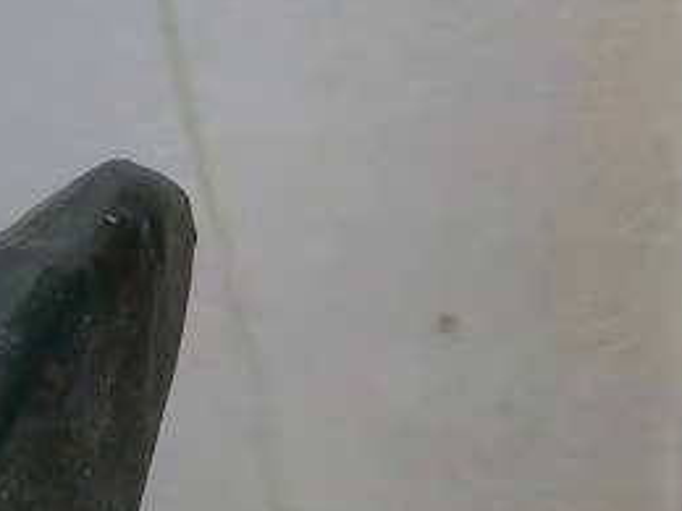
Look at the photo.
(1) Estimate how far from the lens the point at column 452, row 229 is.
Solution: 0.618m.
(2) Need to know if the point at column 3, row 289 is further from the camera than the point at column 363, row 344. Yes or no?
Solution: No.
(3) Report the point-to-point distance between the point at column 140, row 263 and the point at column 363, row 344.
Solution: 0.584m.
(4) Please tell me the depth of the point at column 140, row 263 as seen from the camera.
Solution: 0.087m.
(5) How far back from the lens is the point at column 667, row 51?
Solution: 0.546m.
